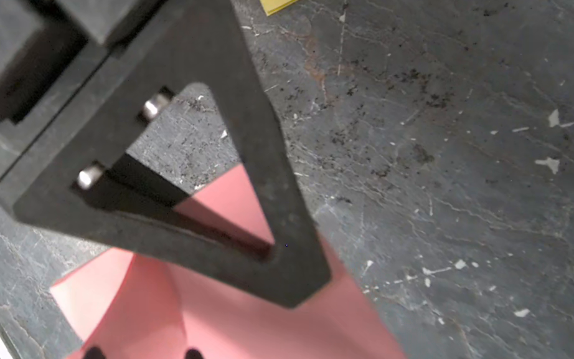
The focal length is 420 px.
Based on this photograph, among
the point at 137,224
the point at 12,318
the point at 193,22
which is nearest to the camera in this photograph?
the point at 193,22

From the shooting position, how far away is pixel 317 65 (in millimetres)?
299

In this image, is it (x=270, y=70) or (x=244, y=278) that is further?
(x=270, y=70)

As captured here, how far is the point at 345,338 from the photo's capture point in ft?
0.430

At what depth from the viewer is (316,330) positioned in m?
0.128

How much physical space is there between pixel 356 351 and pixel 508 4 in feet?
0.816

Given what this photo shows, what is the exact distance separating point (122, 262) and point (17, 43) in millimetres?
81

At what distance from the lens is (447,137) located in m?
0.302

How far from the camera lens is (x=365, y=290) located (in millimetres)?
302

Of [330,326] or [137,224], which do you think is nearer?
[137,224]

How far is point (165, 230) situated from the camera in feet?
0.320

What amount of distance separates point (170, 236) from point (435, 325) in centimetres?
24.1

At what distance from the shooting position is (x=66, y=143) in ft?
0.244

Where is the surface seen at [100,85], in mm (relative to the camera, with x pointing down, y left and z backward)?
(-16, 34, -72)

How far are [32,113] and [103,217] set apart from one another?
0.092 feet

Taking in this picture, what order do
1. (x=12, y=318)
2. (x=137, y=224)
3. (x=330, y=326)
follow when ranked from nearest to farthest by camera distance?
1. (x=137, y=224)
2. (x=330, y=326)
3. (x=12, y=318)

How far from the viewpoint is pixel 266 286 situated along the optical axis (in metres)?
0.113

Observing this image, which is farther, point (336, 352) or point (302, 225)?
point (336, 352)

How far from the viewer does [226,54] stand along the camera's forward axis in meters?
0.078

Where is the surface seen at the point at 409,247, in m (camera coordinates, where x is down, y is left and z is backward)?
(0.037, -0.069, -0.302)

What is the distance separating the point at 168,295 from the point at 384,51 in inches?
9.13

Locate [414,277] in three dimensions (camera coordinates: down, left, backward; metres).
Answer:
(0.054, -0.071, -0.303)

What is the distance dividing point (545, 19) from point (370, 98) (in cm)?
10.3
